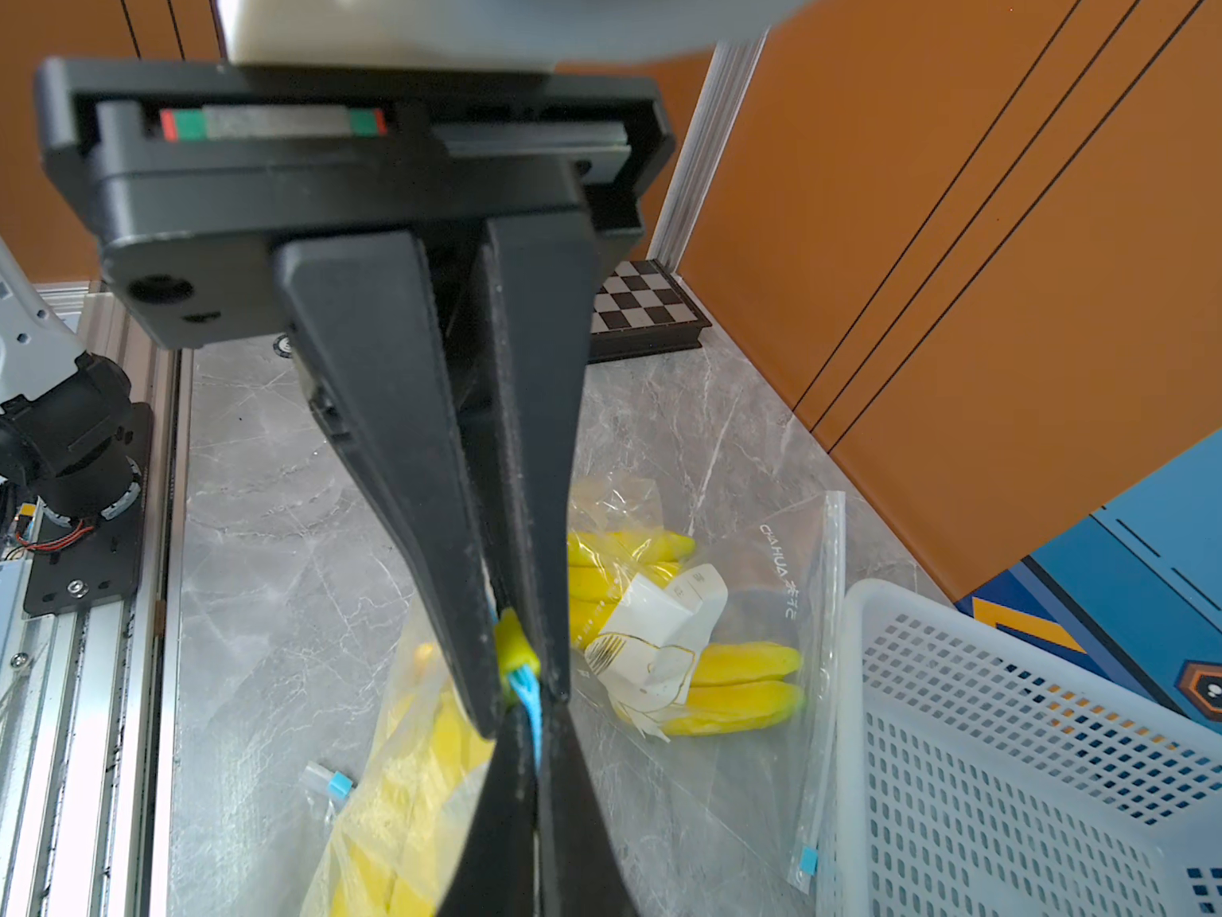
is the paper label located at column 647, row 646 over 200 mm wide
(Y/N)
N
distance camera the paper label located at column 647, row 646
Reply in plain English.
From where the picture was taken, the paper label located at column 647, row 646 is about 0.344 m away.
